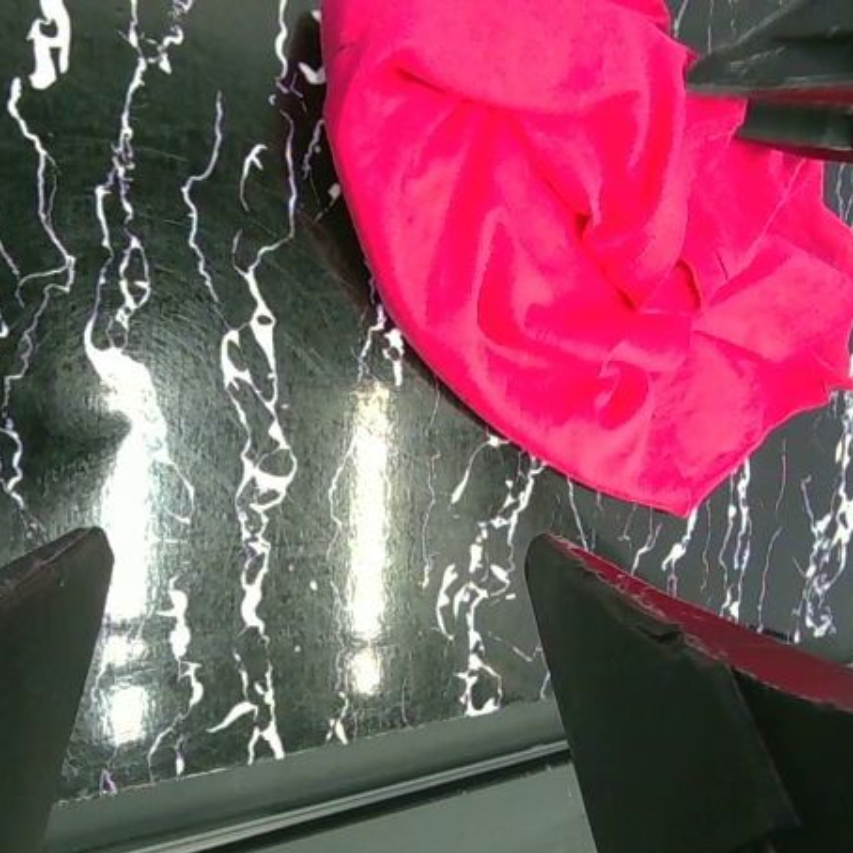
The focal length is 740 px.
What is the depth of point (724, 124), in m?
0.362
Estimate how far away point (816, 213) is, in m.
0.444
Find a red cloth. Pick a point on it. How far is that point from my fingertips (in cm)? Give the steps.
Where the fingertips would meet: at (318, 553), depth ~ 14.9 cm
Red cloth: at (632, 282), depth ~ 36.3 cm
Forward = object depth - fingertip depth = 36.3 - 14.9 = 21.4 cm
Right of the fingertips ~ 15.4 cm
Down from the fingertips ~ -10.7 cm
Total distance = sqrt(forward**2 + right**2 + down**2) = sqrt(21.4**2 + 15.4**2 + (-10.7)**2) = 28.5 cm
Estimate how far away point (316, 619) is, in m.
0.340
